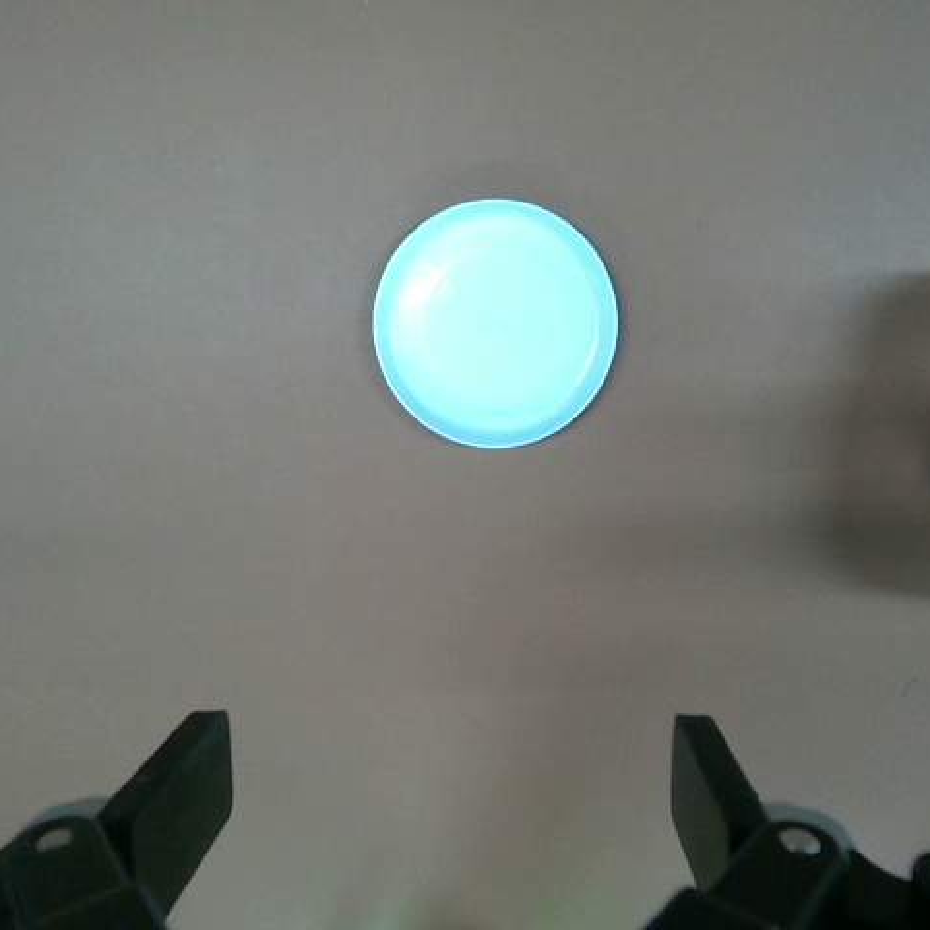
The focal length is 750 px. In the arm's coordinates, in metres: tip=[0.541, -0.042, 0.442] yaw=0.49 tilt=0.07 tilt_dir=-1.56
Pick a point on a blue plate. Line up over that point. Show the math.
Blue plate: pixel (495, 320)
Spot straight below the gripper: (502, 470)
Error right in the picture ≈ -0.003 m
Error up in the picture ≈ 0.117 m
Picture right, in the arm's axes = (cos(yaw), sin(yaw)) = (cos(0.49), sin(0.49)) = (0.882, 0.471)
Picture up, in the arm's axes = (-sin(yaw), cos(yaw)) = (-0.471, 0.882)
Move = error right · picture right + error up · picture up = -0.003 · (0.882, 0.471) + 0.117 · (-0.471, 0.882) = (-0.058, 0.102) m
Target = tip + move = (0.541, -0.042) + (-0.058, 0.102) = (0.483, 0.060) m
Length of the move = √((-0.058)² + 0.102²) = 0.117 m
Lined up before moving (within 0.02 m)? 0.117 ≥ 0.02, so no
